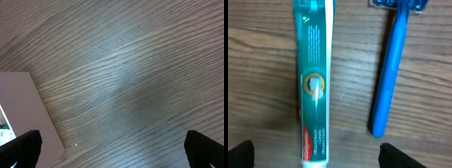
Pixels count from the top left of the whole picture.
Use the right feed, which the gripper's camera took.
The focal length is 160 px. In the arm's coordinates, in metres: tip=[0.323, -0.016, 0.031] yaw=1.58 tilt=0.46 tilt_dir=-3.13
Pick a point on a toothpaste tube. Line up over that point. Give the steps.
Toothpaste tube: at (313, 86)
Where the gripper would land: (316, 138)
Gap right in the image: about -0.003 m
Gap up in the image: about 0.037 m
Image right, in the arm's axes = (cos(yaw), sin(yaw)) = (cos(1.58), sin(1.58)) = (-0.009, 1.000)
Image up, in the arm's axes = (-sin(yaw), cos(yaw)) = (-1.000, -0.009)
Move = gap right * image right + gap up * image up = -0.003 * (-0.009, 1.000) + 0.037 * (-1.000, -0.009) = (-0.037, -0.003) m
Target = tip + move = (0.323, -0.016) + (-0.037, -0.003) = (0.286, -0.019) m
Length of the move = sqrt((-0.037)^2 + (-0.003)^2) = 0.037 m
Lined up already (within 0.02 m)? 0.037 >= 0.02, so no
